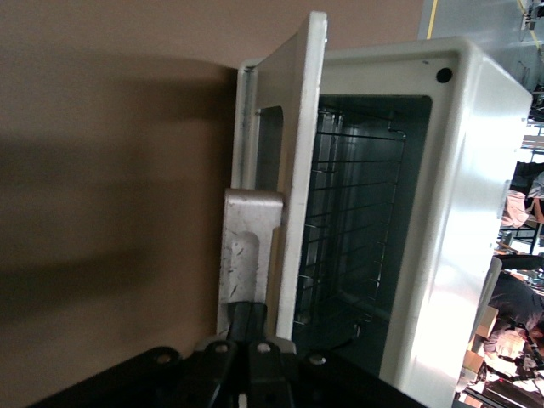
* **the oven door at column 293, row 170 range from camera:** 14 cm
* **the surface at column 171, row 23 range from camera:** 25 cm
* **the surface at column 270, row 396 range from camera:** 8 cm
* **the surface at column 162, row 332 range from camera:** 31 cm
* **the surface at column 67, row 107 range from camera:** 21 cm
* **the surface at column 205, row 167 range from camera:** 30 cm
